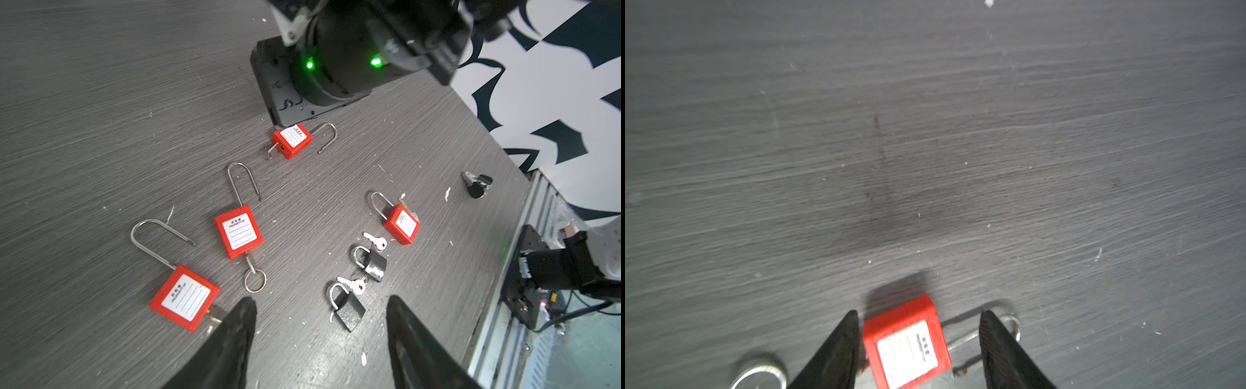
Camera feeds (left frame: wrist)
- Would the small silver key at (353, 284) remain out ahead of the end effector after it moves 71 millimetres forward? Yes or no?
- Yes.
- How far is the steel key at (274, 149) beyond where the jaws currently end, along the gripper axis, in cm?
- About 24.1 centimetres.
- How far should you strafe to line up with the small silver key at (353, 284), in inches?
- Right 1.9 inches.
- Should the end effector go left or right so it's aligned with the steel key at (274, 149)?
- Left.
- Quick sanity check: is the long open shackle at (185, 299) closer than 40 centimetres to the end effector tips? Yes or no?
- Yes.
